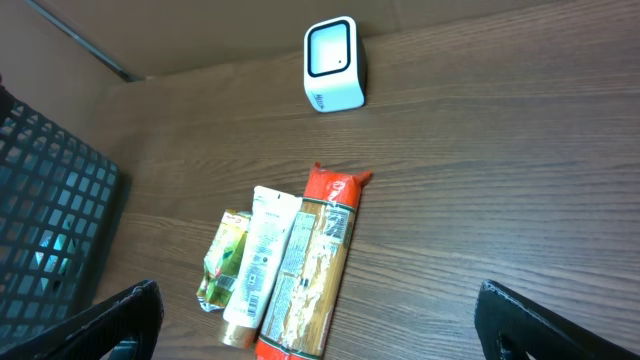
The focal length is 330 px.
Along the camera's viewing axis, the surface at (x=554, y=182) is 35.9 centimetres out.
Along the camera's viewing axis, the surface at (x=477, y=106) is 43.8 centimetres out.
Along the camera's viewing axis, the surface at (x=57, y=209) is 54.7 centimetres out.
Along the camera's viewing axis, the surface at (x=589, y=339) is 6.1 centimetres out.
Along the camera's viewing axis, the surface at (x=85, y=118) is 96.1 centimetres out.
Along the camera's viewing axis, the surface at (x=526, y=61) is 43.6 centimetres out.
